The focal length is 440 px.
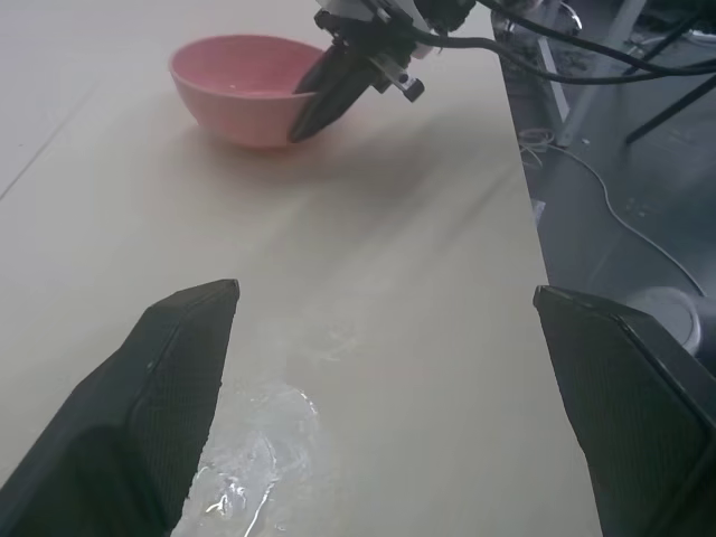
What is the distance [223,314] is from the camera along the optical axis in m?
0.09

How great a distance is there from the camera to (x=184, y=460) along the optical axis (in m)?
0.07

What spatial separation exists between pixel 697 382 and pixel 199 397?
7.7cm

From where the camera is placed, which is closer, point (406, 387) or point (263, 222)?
point (406, 387)

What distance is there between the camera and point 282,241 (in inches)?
11.85

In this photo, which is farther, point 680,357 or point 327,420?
point 327,420

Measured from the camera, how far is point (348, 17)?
0.879 ft

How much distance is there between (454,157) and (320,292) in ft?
0.58

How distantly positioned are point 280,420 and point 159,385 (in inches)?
6.66

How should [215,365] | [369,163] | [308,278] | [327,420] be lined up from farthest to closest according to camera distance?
1. [369,163]
2. [308,278]
3. [327,420]
4. [215,365]

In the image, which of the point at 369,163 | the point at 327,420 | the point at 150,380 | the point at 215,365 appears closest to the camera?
the point at 150,380

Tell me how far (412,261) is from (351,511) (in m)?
0.15

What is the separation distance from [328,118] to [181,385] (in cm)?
27.6

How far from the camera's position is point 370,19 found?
0.27 m

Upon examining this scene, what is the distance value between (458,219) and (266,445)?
0.20 metres

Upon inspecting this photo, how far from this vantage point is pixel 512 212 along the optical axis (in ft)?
1.07

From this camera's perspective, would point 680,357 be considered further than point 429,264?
No

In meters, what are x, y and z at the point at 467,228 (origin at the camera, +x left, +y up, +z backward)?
(-0.077, 0.029, -0.312)

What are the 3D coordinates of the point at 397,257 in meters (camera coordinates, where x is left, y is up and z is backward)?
(-0.026, 0.008, -0.292)

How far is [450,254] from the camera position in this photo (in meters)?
0.30

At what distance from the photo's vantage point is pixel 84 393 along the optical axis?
61mm

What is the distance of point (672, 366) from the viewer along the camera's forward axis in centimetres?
6.4

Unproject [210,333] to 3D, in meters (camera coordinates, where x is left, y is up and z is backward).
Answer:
(0.028, -0.012, -0.083)
